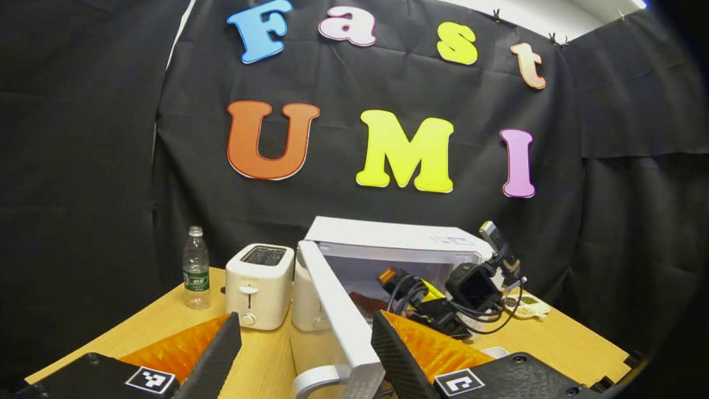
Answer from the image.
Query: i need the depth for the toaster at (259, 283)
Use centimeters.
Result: 47
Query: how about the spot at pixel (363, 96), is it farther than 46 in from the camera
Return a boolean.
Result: false
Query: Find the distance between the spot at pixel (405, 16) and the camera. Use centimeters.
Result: 87
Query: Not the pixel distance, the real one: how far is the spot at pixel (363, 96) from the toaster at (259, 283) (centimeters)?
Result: 74
